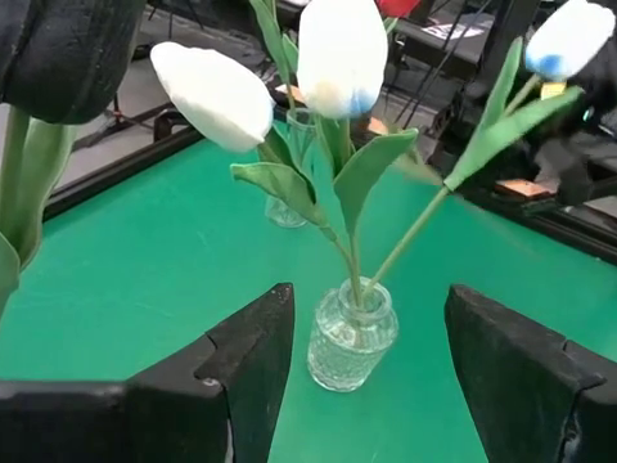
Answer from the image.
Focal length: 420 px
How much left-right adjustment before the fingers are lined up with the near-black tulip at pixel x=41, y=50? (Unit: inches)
2.8 in to the left.
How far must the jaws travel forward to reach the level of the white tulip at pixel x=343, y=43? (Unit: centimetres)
5.5 cm.
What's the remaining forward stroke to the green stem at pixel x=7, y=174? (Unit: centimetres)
1.9 cm.
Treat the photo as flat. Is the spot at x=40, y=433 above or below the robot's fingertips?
Below.
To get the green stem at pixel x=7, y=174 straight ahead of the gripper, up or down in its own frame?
Up.
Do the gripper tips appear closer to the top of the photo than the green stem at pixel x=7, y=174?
No.
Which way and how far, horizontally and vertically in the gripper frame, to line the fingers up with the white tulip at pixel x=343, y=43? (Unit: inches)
0.1 in to the left / 2.7 in up.
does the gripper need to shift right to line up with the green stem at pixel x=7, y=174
No.
